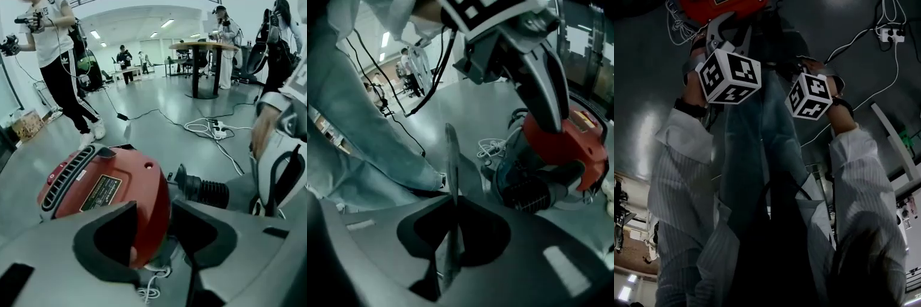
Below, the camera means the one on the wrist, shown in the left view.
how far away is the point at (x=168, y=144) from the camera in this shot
87.3 centimeters.
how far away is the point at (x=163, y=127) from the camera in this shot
105.5 centimeters.
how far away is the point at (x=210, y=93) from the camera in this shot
159.0 centimeters.
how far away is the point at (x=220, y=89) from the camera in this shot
179.3 centimeters.
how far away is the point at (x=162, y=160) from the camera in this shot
76.6 centimeters.
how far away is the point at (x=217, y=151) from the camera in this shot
74.8 centimeters.
